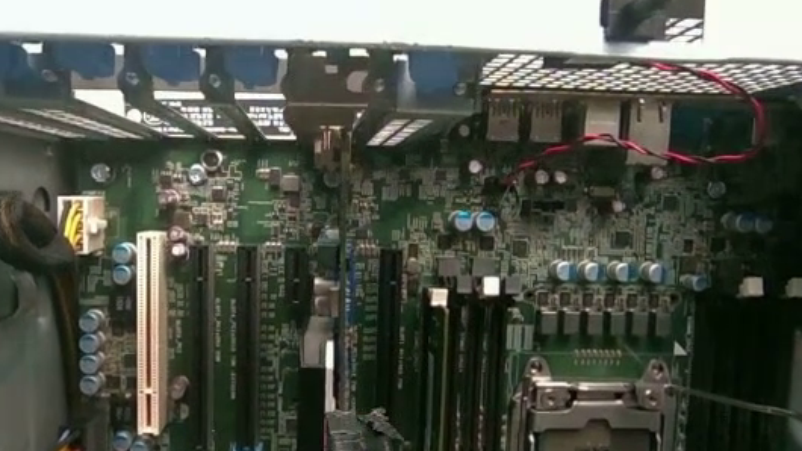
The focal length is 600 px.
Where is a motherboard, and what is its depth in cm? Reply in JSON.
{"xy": [474, 303], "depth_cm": 25.6}
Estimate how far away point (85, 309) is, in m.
0.259
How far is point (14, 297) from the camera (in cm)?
22.1
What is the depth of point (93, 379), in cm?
25.5
